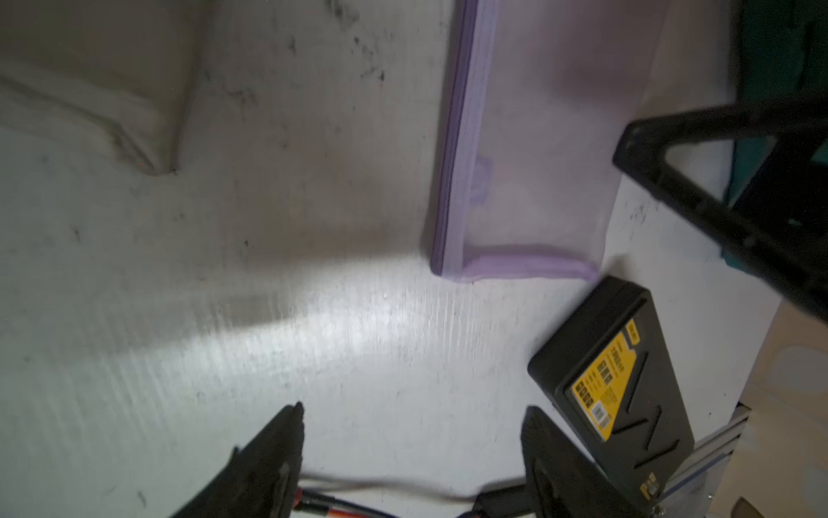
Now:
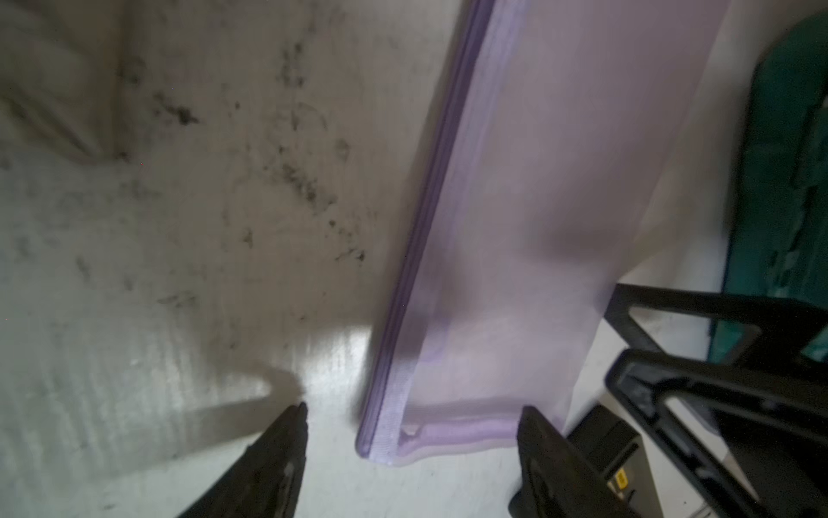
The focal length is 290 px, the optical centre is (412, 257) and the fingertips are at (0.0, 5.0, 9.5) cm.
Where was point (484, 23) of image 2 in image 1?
out of view
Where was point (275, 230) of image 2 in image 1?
[312, 41]
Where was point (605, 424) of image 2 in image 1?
[614, 288]
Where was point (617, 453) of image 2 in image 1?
[627, 307]
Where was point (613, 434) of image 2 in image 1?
[622, 293]
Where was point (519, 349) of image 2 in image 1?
[550, 198]
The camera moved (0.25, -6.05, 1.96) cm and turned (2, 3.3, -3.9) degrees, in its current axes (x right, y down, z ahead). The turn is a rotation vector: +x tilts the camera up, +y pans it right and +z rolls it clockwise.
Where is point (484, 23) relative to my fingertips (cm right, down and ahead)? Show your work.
Same point in image 1: out of view, so can't triangulate
Estimated depth ≈ 8.3 cm
Right of the camera ≈ 2.1 cm
Down from the camera ≈ -6.3 cm
Offset = (right, down, depth) − fingertips = (2.1, -6.3, 8.3) − (0.0, 5.0, 9.5) = (2.1, -11.3, -1.2) cm
Would the fingertips close on that exact spot? no
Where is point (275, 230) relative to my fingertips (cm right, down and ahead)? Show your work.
Same point in image 1: (312, 41)
Lens distortion: small, but non-square pixels can throw off triangulation
Estimated depth ≈ 7.8 cm
Right of the camera = (x − centre x) × depth / focal length = (275 − 412) × 7.8 / 290 = -3.7 cm
Down from the camera = (y − centre y) × depth / focal length = (230 − 257) × 7.8 / 290 = -0.7 cm
Offset = (right, down, depth) − fingertips = (-3.7, -0.7, 7.8) − (0.0, 5.0, 9.5) = (-3.7, -5.7, -1.7) cm
Would the fingertips close on that exact spot? no
